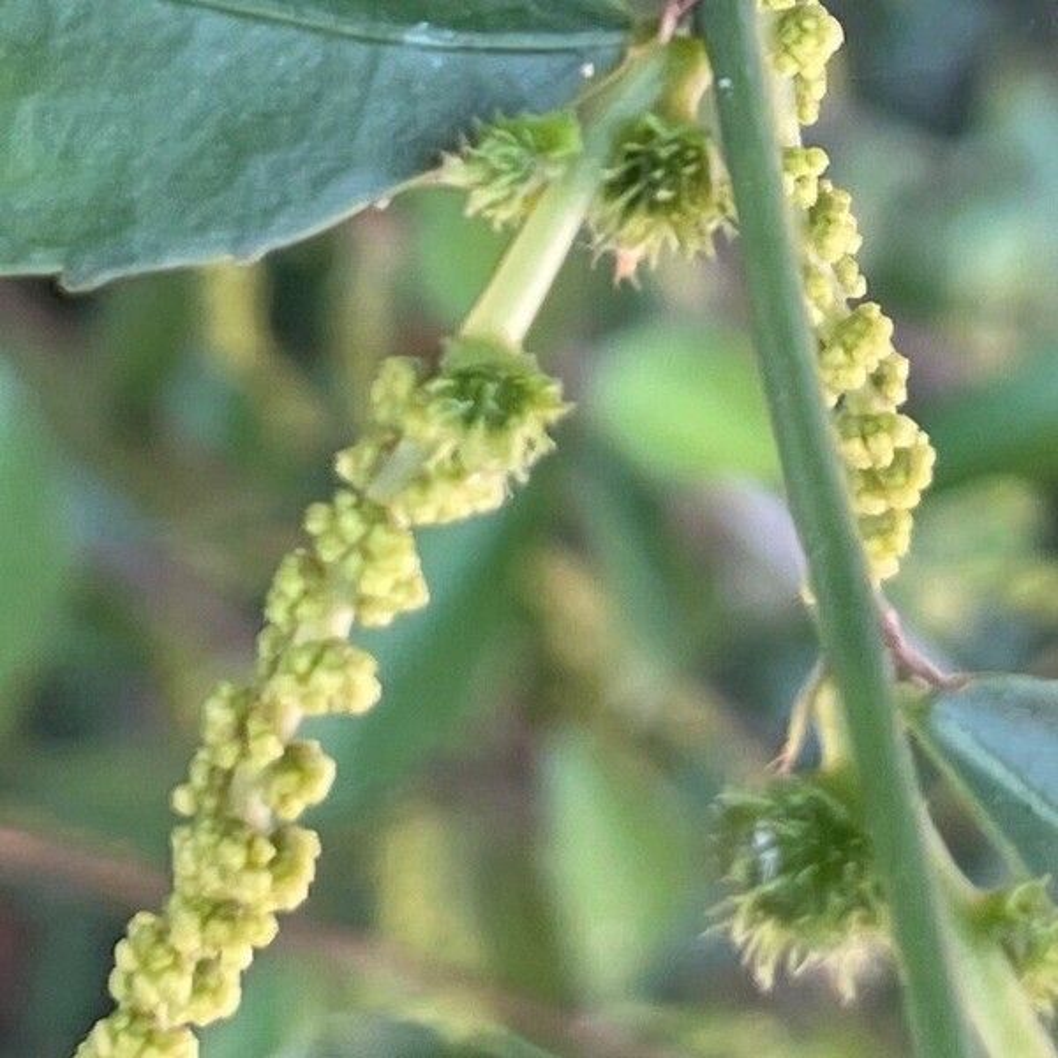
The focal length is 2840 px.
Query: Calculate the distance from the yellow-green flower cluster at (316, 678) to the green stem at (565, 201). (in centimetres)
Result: 1.6 centimeters
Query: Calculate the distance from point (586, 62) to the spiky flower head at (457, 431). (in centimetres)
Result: 1.4 centimeters
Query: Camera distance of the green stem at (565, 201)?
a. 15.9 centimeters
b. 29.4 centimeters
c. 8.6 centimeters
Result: c.
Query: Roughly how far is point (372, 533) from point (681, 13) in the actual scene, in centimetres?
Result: 1.9 centimeters
